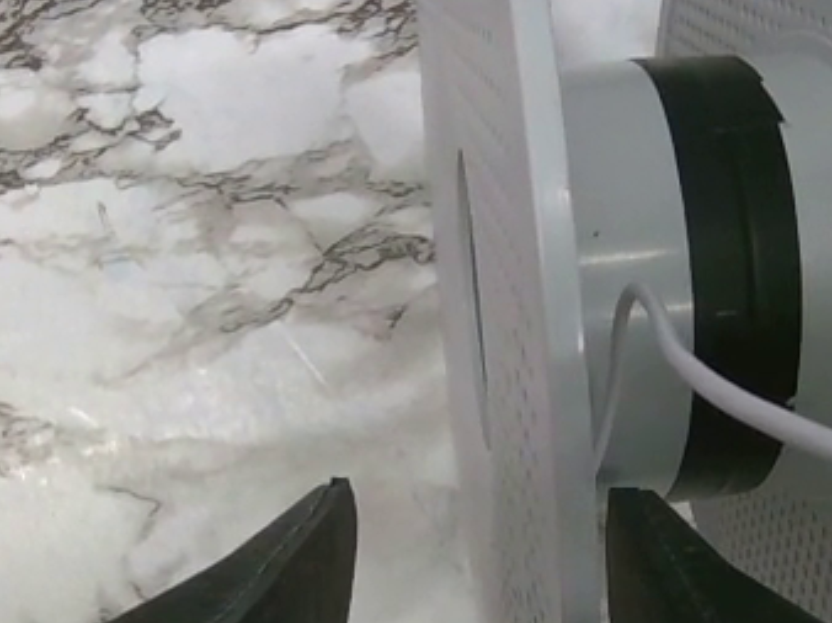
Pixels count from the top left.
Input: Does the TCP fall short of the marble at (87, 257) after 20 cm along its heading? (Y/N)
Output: N
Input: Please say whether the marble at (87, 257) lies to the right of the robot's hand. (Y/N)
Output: N
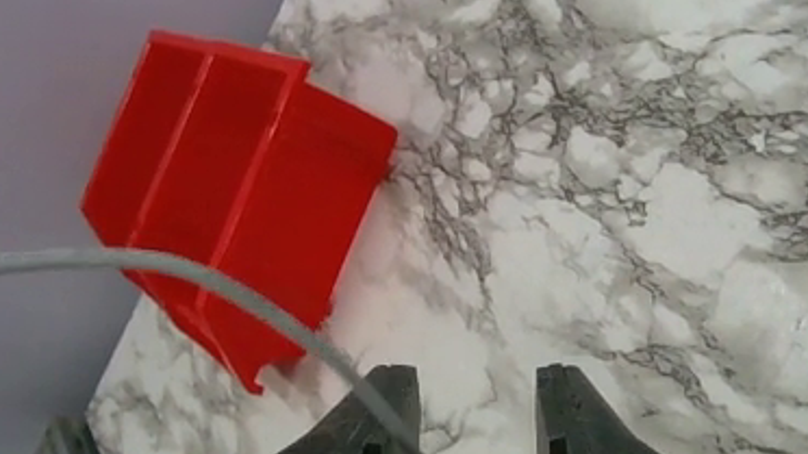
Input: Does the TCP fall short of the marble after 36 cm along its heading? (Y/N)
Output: N
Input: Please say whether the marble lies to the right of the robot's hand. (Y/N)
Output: Y
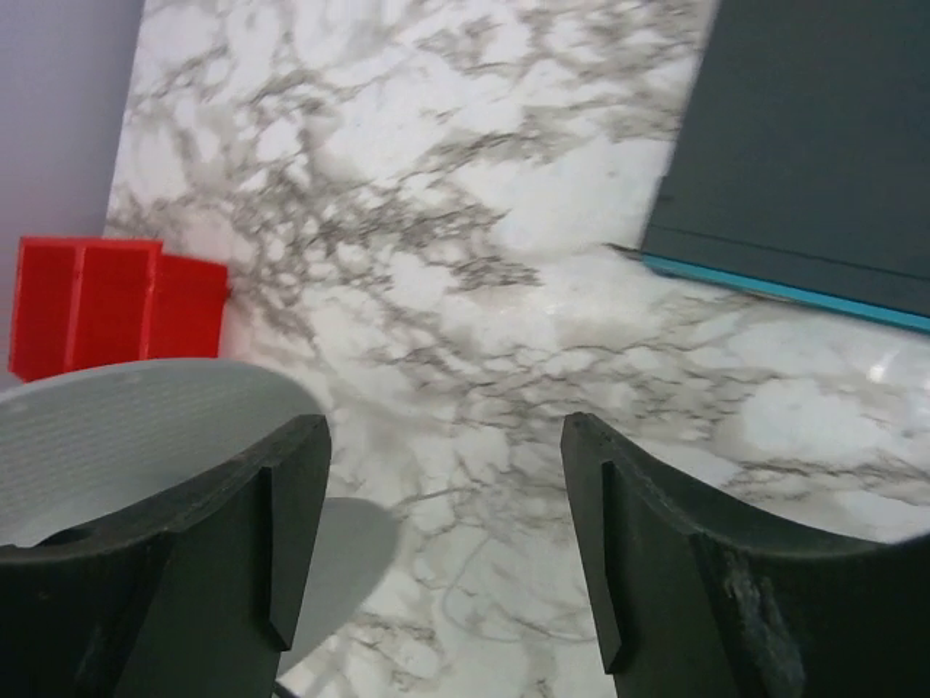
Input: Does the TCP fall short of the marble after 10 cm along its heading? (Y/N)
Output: Y
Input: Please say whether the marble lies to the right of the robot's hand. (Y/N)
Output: N
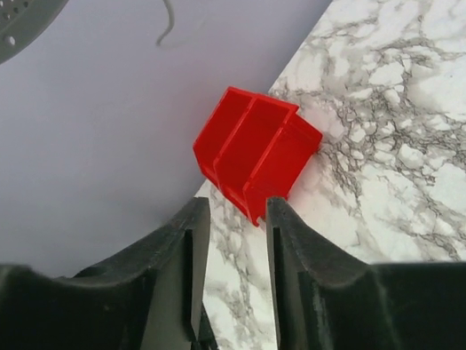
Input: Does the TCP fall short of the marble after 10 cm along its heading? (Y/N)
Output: Y
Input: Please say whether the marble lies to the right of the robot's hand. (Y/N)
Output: Y
